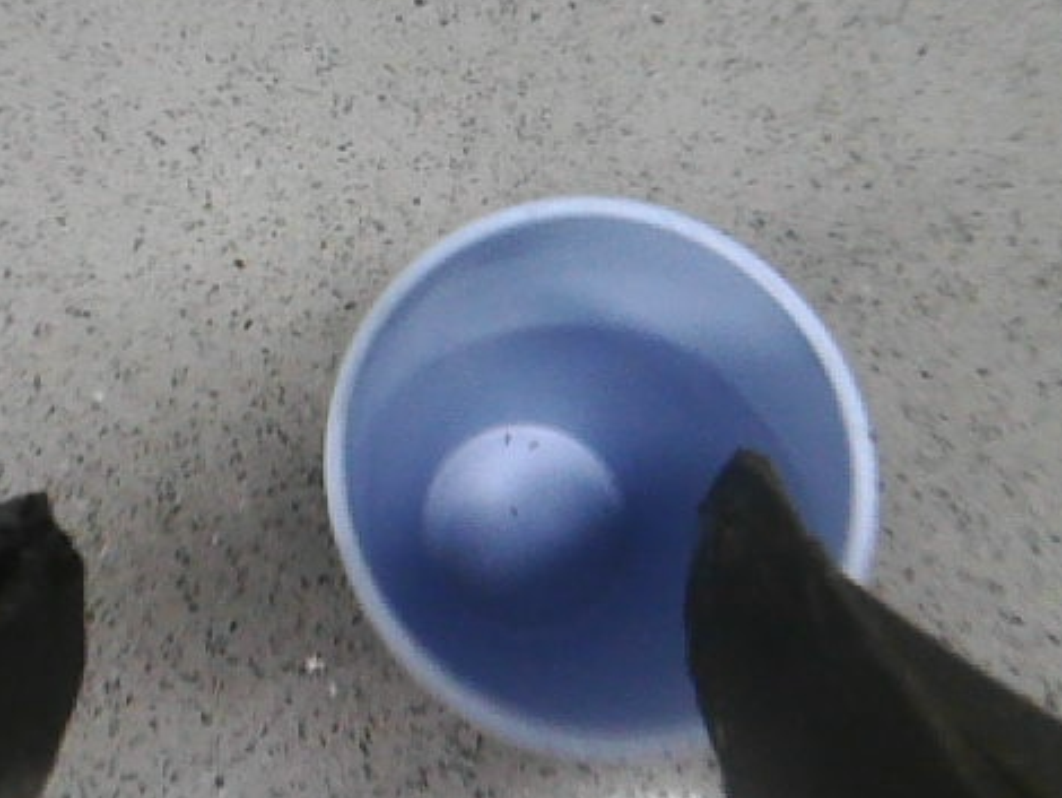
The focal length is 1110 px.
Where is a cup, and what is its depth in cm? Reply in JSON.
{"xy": [552, 385], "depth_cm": 24.5}
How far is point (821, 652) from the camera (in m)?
0.09
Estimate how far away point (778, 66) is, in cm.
29.5
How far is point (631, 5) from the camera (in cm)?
30.1
